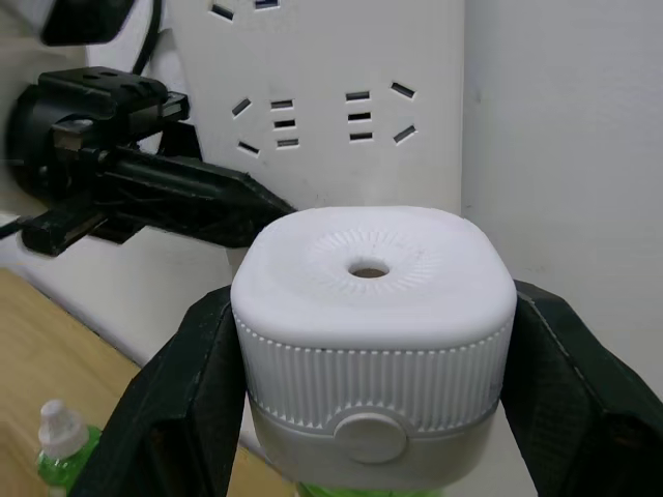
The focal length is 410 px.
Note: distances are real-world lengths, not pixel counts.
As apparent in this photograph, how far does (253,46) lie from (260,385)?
96 millimetres

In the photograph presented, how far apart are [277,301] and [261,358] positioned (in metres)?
0.010

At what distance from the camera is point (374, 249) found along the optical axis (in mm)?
94

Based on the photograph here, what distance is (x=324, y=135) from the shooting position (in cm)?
12.8

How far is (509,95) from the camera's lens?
16.6 centimetres

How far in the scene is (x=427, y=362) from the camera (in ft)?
0.214

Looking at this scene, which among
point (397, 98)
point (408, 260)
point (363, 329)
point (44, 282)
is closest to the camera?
point (363, 329)

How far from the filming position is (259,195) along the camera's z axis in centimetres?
12.7

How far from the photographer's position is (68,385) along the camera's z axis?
409 mm

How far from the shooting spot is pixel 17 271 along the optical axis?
1.923ft

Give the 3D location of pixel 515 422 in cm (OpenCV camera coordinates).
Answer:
(3.6, 3.4, 7.9)

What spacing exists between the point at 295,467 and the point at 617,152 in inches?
6.57

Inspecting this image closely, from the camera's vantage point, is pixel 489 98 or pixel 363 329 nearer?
pixel 363 329

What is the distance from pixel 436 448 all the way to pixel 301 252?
0.047 m

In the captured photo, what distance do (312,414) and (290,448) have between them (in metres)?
0.012

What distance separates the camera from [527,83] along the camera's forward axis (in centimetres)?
16.2

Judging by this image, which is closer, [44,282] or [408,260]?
[408,260]

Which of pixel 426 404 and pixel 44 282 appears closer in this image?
pixel 426 404

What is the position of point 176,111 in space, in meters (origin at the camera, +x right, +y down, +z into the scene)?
(-0.062, -0.055, 0.161)

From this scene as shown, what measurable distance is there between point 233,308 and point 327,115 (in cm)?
7.3

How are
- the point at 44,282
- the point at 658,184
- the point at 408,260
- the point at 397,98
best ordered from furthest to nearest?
the point at 44,282
the point at 658,184
the point at 397,98
the point at 408,260

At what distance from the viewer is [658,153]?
6.04 inches

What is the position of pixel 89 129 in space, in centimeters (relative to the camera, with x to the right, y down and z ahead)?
(-7.6, -3.7, 12.5)
